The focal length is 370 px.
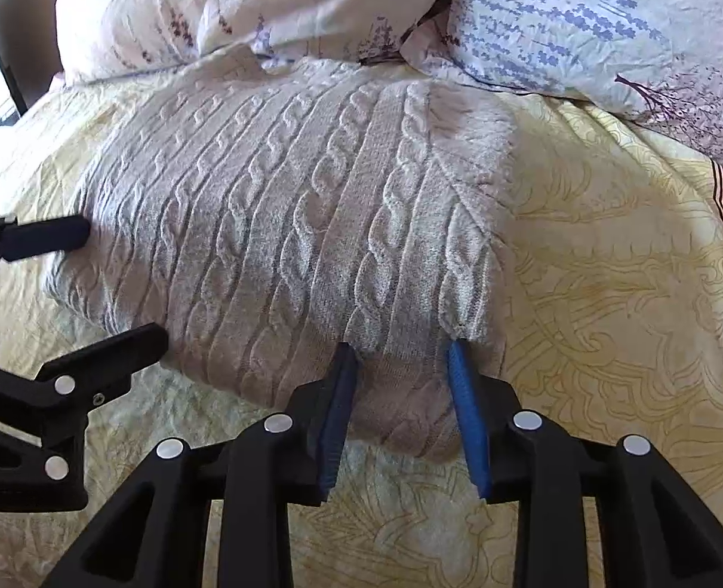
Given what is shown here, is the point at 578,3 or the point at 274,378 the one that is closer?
the point at 274,378

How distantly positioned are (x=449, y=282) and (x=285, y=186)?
0.228 feet

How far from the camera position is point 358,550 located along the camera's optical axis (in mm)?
112

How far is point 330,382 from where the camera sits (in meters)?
0.100

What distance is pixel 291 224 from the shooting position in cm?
12.4

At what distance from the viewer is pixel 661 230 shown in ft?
0.595

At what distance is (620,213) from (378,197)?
0.170 metres

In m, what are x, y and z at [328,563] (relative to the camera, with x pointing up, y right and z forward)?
(-0.100, -0.015, 0.109)

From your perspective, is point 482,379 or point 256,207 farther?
point 256,207

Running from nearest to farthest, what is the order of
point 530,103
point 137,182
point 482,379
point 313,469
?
1. point 313,469
2. point 482,379
3. point 137,182
4. point 530,103

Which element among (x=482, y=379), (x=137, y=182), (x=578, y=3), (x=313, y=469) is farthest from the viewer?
(x=578, y=3)

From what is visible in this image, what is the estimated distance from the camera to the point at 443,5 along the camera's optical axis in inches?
10.25

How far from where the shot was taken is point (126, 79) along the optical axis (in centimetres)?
33.0

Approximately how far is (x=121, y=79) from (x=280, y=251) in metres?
0.435

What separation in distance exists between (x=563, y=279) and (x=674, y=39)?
0.677 ft

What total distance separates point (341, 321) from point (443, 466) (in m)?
0.069

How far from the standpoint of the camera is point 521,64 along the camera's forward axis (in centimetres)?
23.0

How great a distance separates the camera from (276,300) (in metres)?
0.121

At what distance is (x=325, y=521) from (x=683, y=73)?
349mm

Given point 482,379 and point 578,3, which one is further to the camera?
point 578,3

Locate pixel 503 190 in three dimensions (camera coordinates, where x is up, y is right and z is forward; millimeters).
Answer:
(38, 52, 125)

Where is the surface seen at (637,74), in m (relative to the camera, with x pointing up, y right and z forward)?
(0.162, 0.205, 0.180)

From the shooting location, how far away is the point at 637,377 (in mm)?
137
